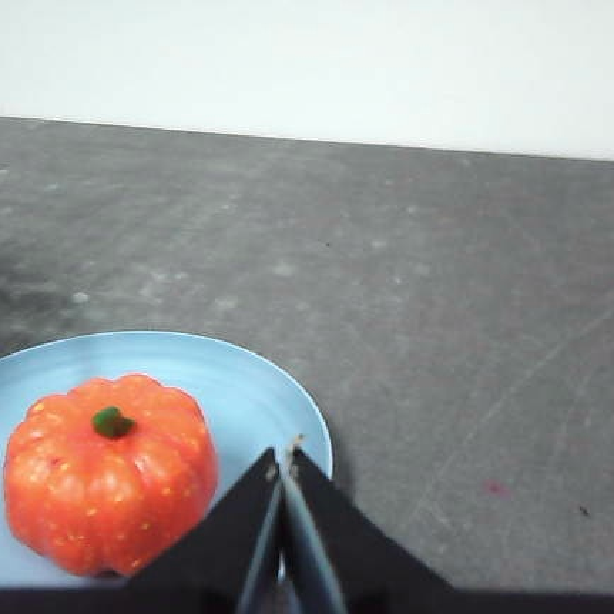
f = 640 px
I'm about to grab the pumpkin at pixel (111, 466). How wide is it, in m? 0.077 meters.
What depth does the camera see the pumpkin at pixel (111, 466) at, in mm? 226 millimeters.
